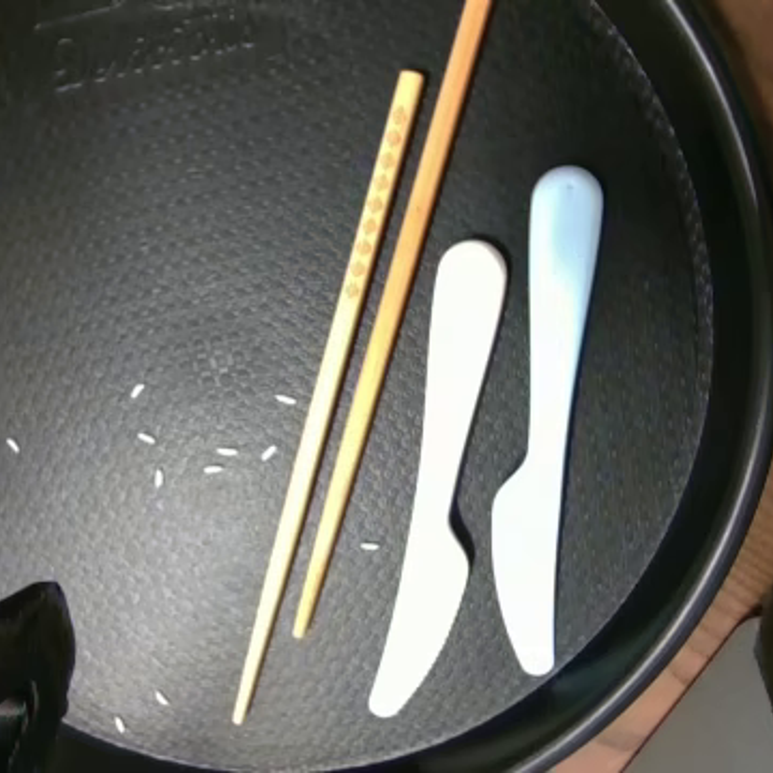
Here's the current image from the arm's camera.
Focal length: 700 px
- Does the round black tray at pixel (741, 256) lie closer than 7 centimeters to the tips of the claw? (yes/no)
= No.
